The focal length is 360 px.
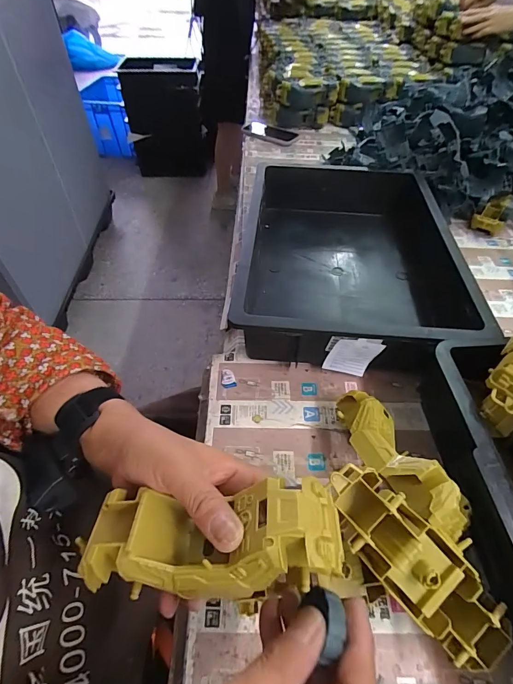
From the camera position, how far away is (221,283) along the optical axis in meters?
1.692

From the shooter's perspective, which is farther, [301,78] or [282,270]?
[301,78]

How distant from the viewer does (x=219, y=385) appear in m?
0.470

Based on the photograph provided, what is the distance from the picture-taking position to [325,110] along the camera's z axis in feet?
3.571

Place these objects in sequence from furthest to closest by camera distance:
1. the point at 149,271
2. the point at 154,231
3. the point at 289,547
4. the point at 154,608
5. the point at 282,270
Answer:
the point at 154,231
the point at 149,271
the point at 282,270
the point at 154,608
the point at 289,547

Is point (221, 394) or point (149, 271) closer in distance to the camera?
point (221, 394)

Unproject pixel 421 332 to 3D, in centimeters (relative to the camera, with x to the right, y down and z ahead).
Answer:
(18.6, -1.1, 40.8)

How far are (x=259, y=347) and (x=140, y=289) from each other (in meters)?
1.350

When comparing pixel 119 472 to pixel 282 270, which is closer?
pixel 119 472

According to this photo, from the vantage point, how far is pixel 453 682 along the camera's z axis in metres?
0.296

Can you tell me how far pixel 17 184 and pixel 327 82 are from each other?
54.79 inches

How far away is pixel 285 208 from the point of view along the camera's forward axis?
76.4cm

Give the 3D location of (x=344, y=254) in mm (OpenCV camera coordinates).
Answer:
(161, -160, 661)

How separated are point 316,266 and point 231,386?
0.288m

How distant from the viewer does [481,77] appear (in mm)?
742

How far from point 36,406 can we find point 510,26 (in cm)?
156.4

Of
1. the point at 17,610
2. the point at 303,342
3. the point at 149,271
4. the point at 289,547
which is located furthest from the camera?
the point at 149,271

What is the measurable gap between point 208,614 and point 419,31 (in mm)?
1922

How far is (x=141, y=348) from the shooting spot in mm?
1459

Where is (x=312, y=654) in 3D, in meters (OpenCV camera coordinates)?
(0.030, 0.165, 0.191)

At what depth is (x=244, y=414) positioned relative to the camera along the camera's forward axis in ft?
1.455

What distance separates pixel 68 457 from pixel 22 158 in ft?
5.760

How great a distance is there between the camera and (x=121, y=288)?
66.80 inches
